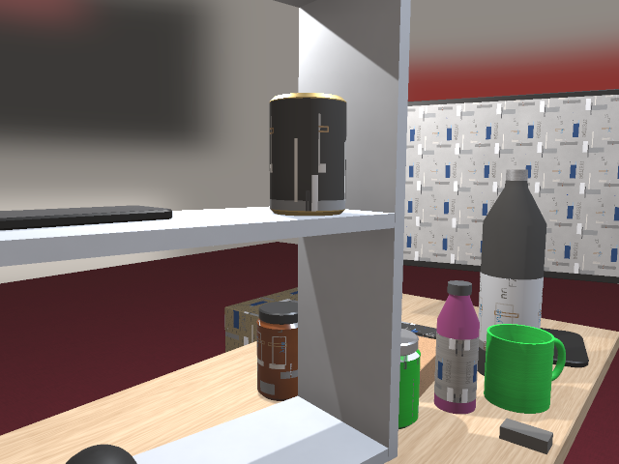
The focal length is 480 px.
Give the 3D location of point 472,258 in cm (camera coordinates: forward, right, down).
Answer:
(88.4, 30.2, 4.9)

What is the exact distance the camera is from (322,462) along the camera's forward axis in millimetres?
480

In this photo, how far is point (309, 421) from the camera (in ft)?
1.835

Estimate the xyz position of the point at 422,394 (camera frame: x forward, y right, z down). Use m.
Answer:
(0.662, 0.156, 0.226)

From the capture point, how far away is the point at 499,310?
0.697 meters

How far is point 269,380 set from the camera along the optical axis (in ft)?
2.084

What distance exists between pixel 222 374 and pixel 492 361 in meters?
0.388

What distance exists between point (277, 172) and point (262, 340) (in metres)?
0.280

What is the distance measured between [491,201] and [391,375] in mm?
482

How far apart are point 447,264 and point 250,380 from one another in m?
0.430

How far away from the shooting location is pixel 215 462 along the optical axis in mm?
480

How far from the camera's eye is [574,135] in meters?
0.793

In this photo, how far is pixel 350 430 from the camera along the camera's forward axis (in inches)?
21.29

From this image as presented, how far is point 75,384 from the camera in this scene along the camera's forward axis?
2260 millimetres

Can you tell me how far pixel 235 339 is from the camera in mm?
2133

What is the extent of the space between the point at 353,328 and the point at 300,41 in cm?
34.2

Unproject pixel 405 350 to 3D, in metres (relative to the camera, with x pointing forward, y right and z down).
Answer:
(0.558, 0.112, 0.138)

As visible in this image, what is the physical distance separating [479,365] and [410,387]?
22.5cm
